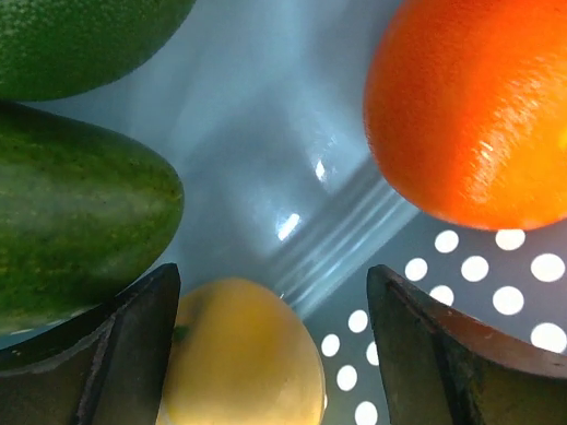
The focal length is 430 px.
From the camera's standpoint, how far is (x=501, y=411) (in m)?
0.062

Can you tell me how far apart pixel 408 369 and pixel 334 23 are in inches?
3.96

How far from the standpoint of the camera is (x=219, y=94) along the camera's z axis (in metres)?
0.132

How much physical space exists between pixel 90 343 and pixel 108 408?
1.7cm

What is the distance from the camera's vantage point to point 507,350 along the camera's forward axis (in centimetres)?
7.7

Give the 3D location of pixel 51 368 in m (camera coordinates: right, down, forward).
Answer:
(-0.036, 0.024, 0.065)

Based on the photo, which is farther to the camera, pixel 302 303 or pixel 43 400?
pixel 302 303

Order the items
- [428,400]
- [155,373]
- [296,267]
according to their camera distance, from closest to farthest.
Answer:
1. [428,400]
2. [155,373]
3. [296,267]

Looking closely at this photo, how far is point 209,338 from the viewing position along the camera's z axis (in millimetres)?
132

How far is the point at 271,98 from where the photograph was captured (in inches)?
5.40

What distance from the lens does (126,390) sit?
0.097 meters

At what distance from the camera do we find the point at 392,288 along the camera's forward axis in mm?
121

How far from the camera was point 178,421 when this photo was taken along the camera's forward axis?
124mm

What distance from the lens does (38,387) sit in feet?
0.200

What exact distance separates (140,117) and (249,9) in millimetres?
45

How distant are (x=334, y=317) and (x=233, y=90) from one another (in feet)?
0.341

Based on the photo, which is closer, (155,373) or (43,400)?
(43,400)

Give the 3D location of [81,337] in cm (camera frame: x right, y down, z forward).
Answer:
(-4.1, 2.5, 8.5)

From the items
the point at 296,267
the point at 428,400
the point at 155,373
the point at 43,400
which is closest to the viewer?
the point at 43,400

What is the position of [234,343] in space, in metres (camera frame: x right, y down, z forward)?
(-0.015, 0.041, 0.132)

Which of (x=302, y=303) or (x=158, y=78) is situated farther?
(x=302, y=303)

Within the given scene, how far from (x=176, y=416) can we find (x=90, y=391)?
5.4 centimetres

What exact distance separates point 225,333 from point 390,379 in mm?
51
